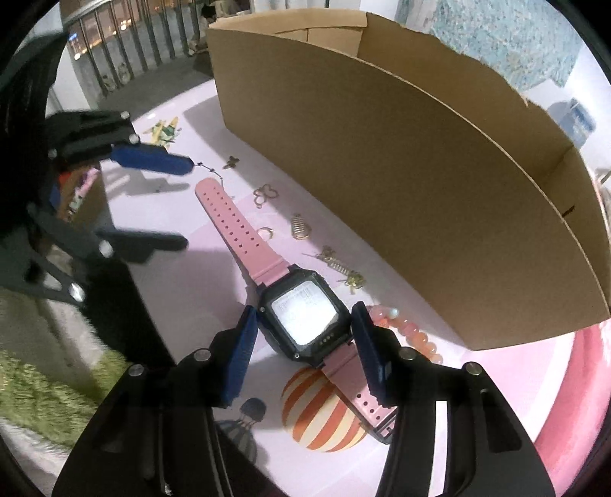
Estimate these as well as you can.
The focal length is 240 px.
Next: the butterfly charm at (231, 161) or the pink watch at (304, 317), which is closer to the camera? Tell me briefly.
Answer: Going with the pink watch.
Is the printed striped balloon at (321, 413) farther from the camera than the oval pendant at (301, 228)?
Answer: no
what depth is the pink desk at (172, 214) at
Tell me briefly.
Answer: I'd estimate 176 millimeters.
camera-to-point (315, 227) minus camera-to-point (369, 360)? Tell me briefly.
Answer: Point (315, 227) is 88 millimeters farther back.
